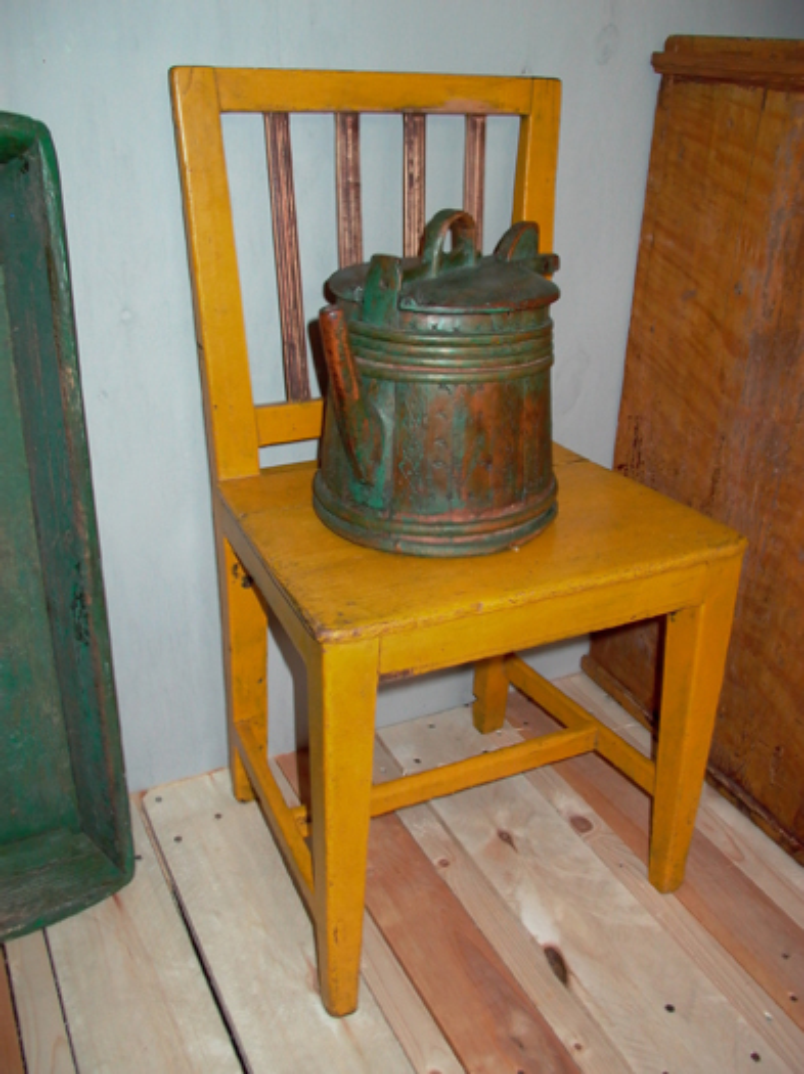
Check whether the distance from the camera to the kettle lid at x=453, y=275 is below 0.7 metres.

No

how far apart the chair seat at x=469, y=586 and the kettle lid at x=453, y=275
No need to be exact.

Straight line: 0.3 metres.

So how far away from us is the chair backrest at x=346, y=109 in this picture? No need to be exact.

Looks like 1.4 metres.

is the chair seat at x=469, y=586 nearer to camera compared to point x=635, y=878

Yes

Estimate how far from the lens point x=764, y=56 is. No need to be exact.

Close to 1.5 metres.

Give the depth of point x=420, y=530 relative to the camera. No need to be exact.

That's 1.3 metres.

